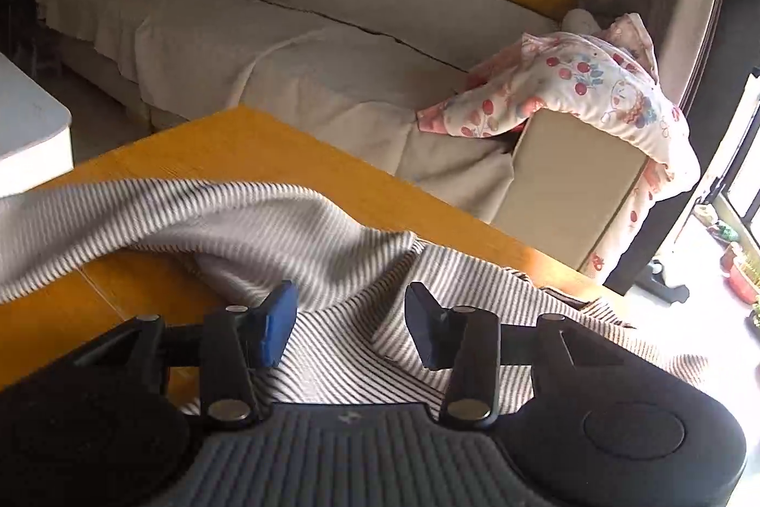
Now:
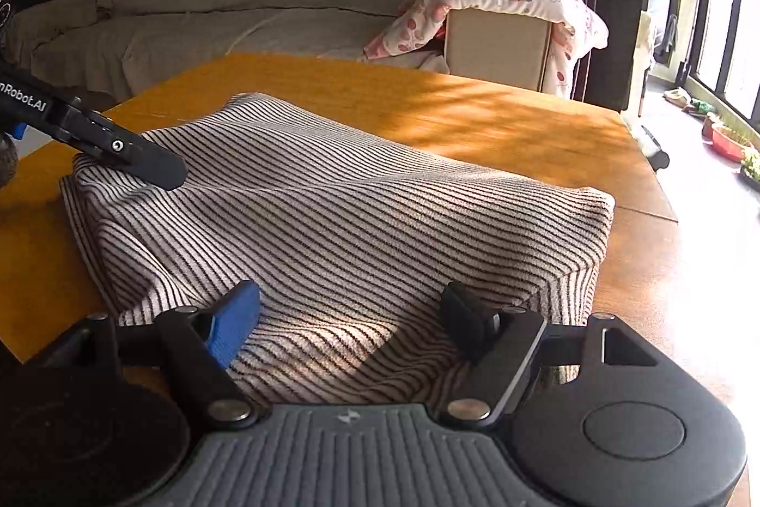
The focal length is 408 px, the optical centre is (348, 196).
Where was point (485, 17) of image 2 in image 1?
[580, 128]
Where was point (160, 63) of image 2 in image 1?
[175, 49]
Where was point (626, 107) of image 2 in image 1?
[667, 234]
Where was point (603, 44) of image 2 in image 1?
[689, 188]
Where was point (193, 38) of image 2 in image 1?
[219, 31]
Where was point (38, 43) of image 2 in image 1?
out of view
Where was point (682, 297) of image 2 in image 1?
out of view
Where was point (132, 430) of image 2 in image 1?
on the gripper
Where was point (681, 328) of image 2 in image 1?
out of view
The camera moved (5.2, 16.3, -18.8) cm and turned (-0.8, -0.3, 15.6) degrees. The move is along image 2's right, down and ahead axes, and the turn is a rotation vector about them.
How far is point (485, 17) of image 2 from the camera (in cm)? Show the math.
Match in image 1: (580, 128)
Lens distortion: too large to triangulate
Estimated depth ≈ 78.9 cm
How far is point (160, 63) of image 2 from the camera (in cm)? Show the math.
Match in image 1: (175, 49)
Lens distortion: too large to triangulate
Estimated depth ≈ 121.8 cm
